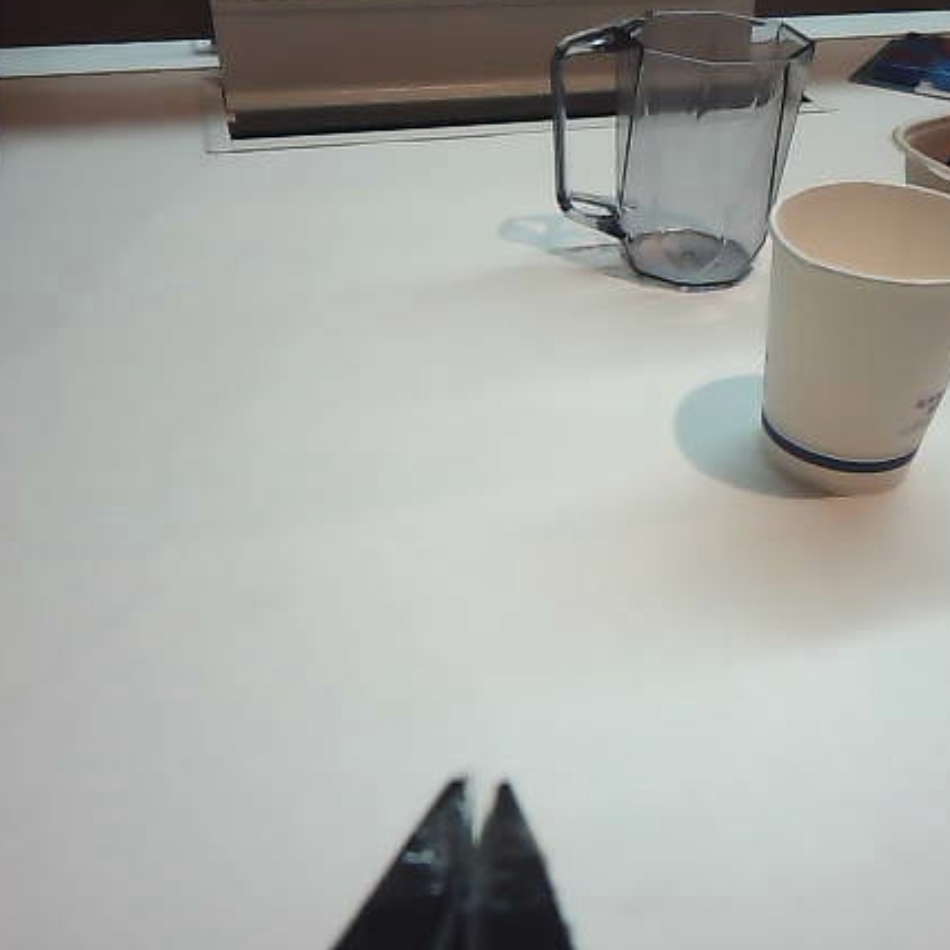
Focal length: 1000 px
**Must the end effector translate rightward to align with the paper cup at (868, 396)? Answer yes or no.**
Yes.

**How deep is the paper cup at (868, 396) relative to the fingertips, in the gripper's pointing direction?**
21cm.

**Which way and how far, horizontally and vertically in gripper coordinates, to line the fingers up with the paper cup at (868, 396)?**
Right: 10cm and down: 6cm.

